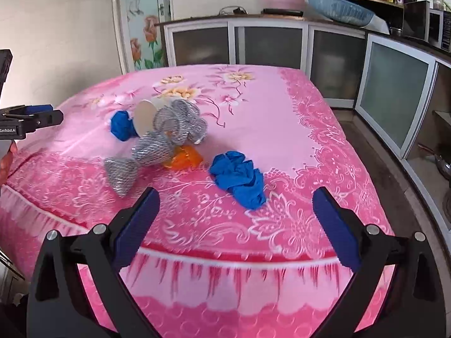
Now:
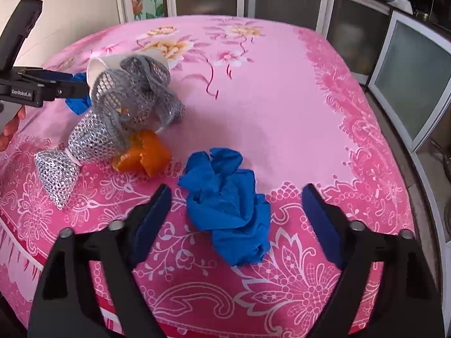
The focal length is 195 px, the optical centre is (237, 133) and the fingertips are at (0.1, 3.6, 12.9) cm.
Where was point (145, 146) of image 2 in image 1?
[188, 152]
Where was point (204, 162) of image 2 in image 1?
[224, 158]
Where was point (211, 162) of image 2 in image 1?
[227, 158]
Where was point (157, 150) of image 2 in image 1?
[195, 154]
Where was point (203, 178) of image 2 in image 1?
[224, 165]
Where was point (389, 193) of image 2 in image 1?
[347, 171]
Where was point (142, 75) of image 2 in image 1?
[186, 112]
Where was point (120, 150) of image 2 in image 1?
[170, 155]
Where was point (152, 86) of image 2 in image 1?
[190, 118]
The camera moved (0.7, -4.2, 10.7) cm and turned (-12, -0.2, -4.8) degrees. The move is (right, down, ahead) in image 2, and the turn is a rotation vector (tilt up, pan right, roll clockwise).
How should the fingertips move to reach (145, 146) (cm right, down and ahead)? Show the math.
In image 1: (188, 152)
Lens distortion: too large to triangulate
Depth ≈ 13.2 cm
Right of the camera ≈ -6.7 cm
Down from the camera ≈ 0.9 cm
Offset = (right, down, depth) - fingertips = (-6.7, 0.9, 13.2) - (0.1, 3.6, 12.9) = (-6.8, -2.7, 0.3) cm
Between the fingers? no
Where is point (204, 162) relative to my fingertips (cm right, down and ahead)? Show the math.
In image 1: (224, 158)
Lens distortion: small
Corrected for the turn = (224, 158) rotated by (12, 0.2, 4.8) degrees = (224, 116)
Disparity in y = 116 - 162 = -46 px
Pixels from centre = 116 - 133 = -17 px
Depth = (focal length * move down - pixels from centre * move ahead) / disparity = (195 * (-4.2) - (-17) * 10.7) / (-46) = (-819 - (-181.9)) / (-46) = -637.1 / (-46) = 13.8 cm
Right of the camera = (x - centre x) * depth / focal length = (204 - 237) * 13.8 / 195 = -2.3 cm
Down from the camera = (y - centre y) * depth / focal length = (162 - 133) * 13.8 / 195 = 2.1 cm
Offset = (right, down, depth) - fingertips = (-2.3, 2.1, 13.8) - (0.1, 3.6, 12.9) = (-2.4, -1.5, 0.9) cm
Between the fingers? maybe
